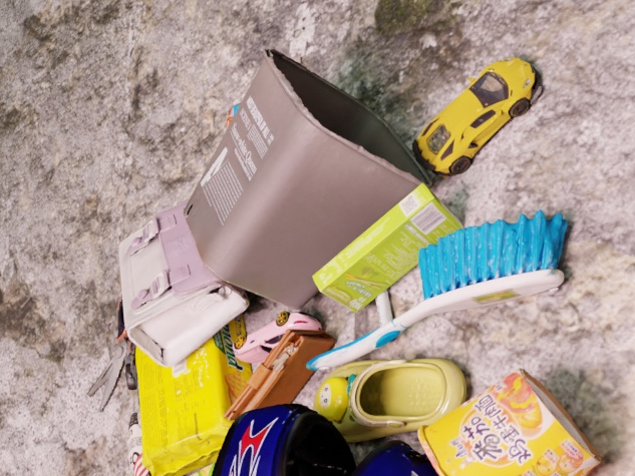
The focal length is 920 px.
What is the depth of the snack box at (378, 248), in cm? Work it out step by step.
Edge pixels: (330, 298), (442, 203)
Real size ≈ 15.9 cm
Size in pixels = sqrt((442 - 330)^2 + (298 - 203)^2) = 147 px
Depth = focal length * real size / size in pixels = 920 * 15.9 / 147 = 99.5 cm
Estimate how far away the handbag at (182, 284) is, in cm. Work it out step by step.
Edge pixels: (128, 235), (204, 343)
Real size ≈ 16.7 cm
Size in pixels = sqrt((204 - 128)^2 + (343 - 235)^2) = 132 px
Depth = focal length * real size / size in pixels = 920 * 16.7 / 132 = 116.4 cm
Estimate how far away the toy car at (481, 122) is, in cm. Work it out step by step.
Edge pixels: (425, 166), (531, 64)
Real size ≈ 16.1 cm
Size in pixels = sqrt((531 - 425)^2 + (166 - 64)^2) = 147 px
Depth = focal length * real size / size in pixels = 920 * 16.1 / 147 = 100.8 cm
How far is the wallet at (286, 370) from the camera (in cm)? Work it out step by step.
Edge pixels: (301, 330), (233, 420)
Real size ≈ 13.0 cm
Size in pixels = sqrt((301 - 233)^2 + (420 - 330)^2) = 113 px
Depth = focal length * real size / size in pixels = 920 * 13.0 / 113 = 105.8 cm
